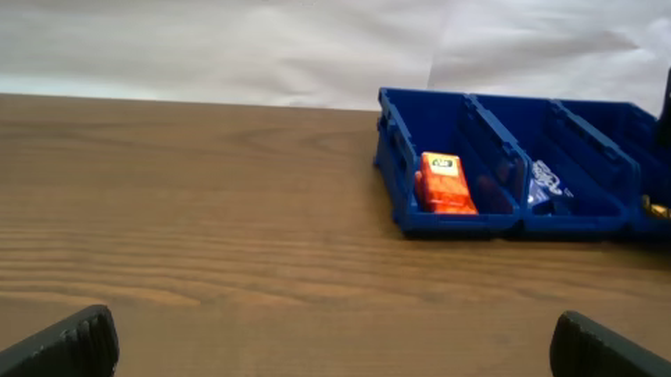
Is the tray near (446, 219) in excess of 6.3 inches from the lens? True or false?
True
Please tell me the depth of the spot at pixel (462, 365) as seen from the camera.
~297 millimetres
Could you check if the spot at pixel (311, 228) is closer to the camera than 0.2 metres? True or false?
False
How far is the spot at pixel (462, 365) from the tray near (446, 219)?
~122 millimetres
